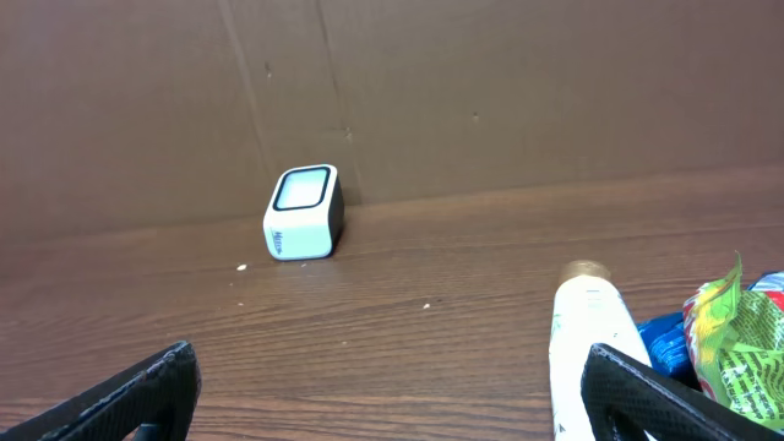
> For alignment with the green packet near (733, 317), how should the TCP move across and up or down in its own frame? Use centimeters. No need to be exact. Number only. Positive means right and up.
(20, -7)
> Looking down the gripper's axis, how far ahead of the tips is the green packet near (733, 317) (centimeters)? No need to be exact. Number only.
11
